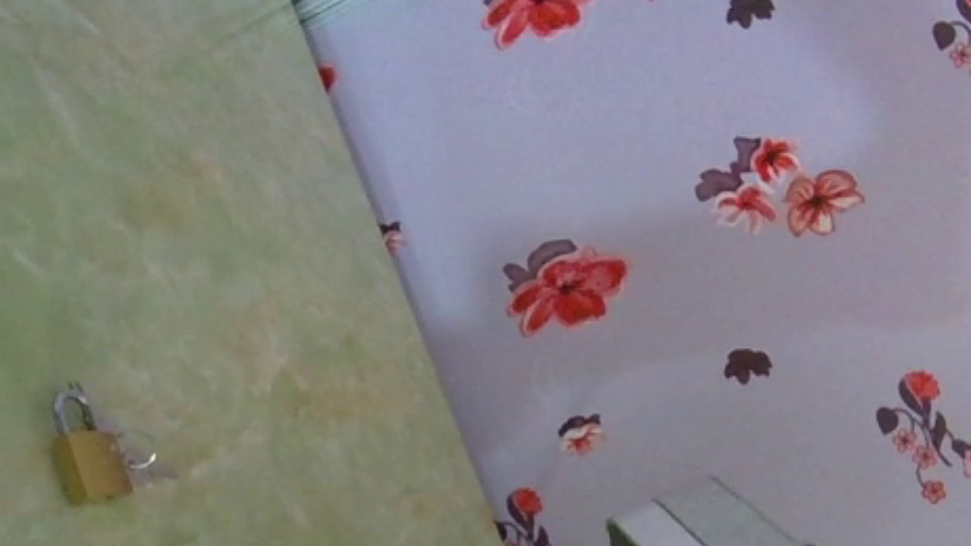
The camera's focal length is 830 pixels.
[request] Tell me how far into the scene the small brass padlock sits, measured from the camera. Measure in meters.
[reply] 0.292 m or so.
[request] Judging by the image, how wide do you think the small brass padlock is, in meters?
[reply] Best guess: 0.023 m.
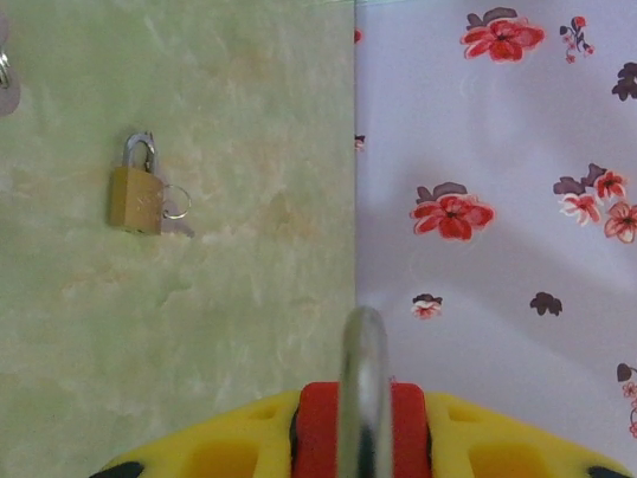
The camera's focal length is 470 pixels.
[request] Tell me how far into the scene the small brass padlock sits, measured from the camera. Measure in meters.
[reply] 0.191 m or so.
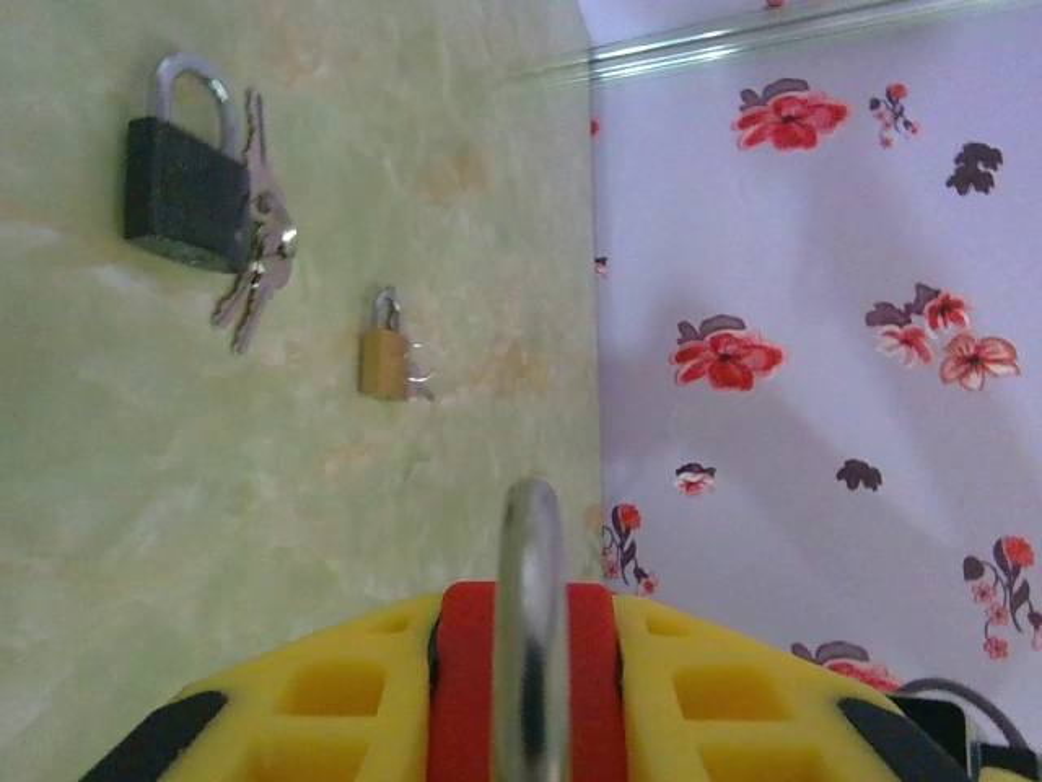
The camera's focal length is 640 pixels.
[request] Tell me how far into the scene the dark padlock near (186, 207) sits, measured from the camera. Measure in meters.
[reply] 0.147 m or so.
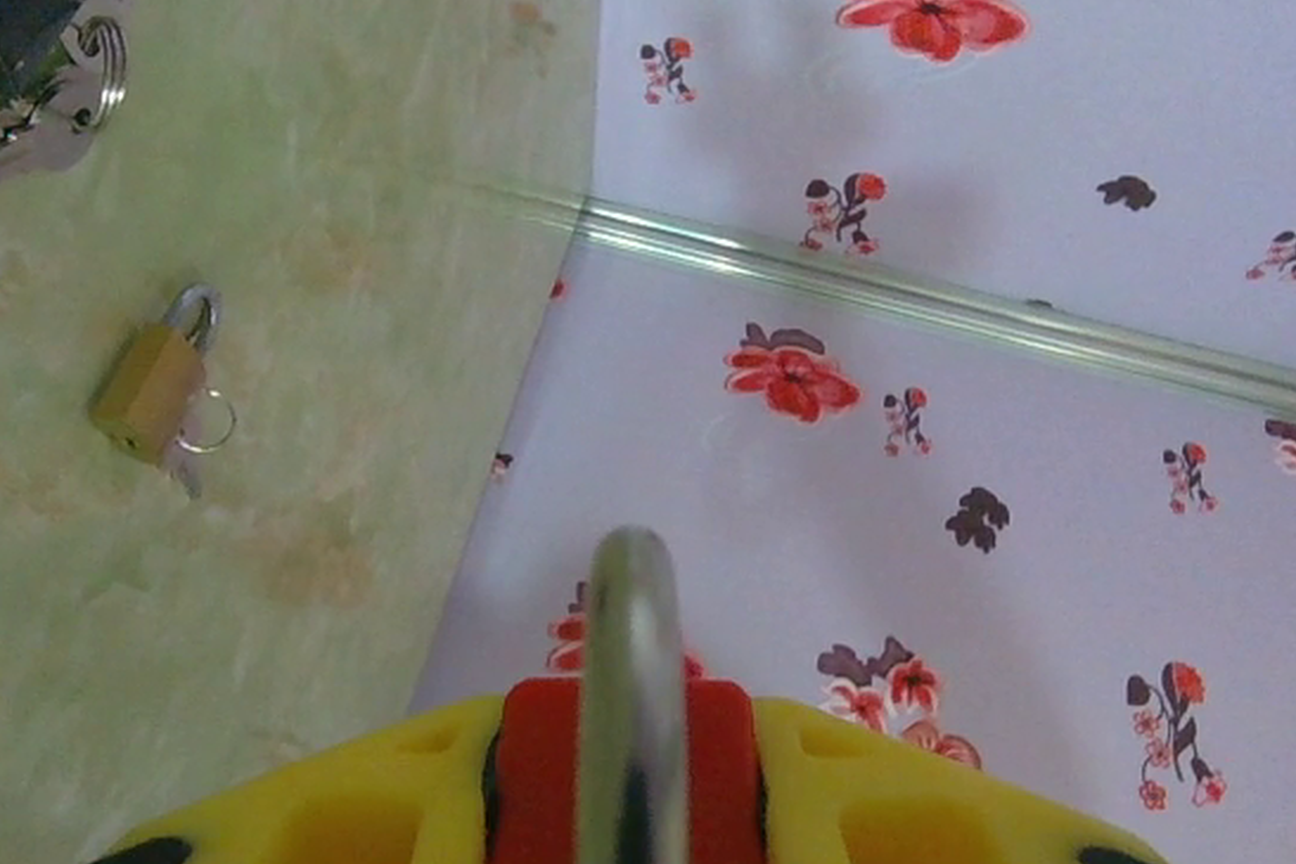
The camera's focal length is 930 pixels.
[request] Tell me how far into the scene the small brass padlock sits, measured from the camera. Measure in meters.
[reply] 0.204 m or so.
